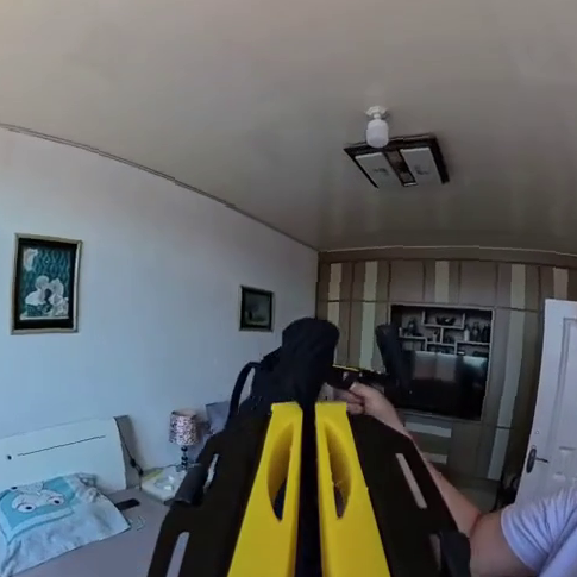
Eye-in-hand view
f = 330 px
closer one (point <326, 274>, point <481, 250>)	point <481, 250>
camera-to-point <121, 290> distance	2.5 meters
distance point <133, 293> to point <121, 290>	0.1 meters
